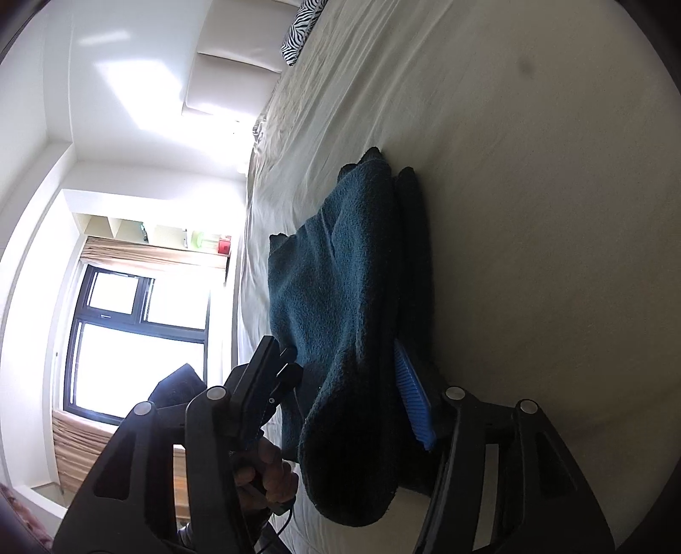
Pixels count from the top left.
### Check which of pixel (x=219, y=301) and pixel (x=419, y=78) is farther from the camera.
Options: pixel (x=419, y=78) | pixel (x=219, y=301)
pixel (x=219, y=301)

### Check which of pixel (x=379, y=121) and pixel (x=213, y=191) is farther from the camera.
Options: pixel (x=379, y=121) | pixel (x=213, y=191)
pixel (x=213, y=191)

### Check which of pixel (x=121, y=229) and pixel (x=198, y=90) is farther from the camera.
Options: pixel (x=198, y=90) | pixel (x=121, y=229)
pixel (x=121, y=229)

### Quick sanity check: pixel (x=498, y=153) more than 0.87 feet out from the camera?
Options: Yes | No
No

### Now find how far pixel (x=121, y=229) is from pixel (x=379, y=121).
Options: 10 feet | 6 feet
10 feet

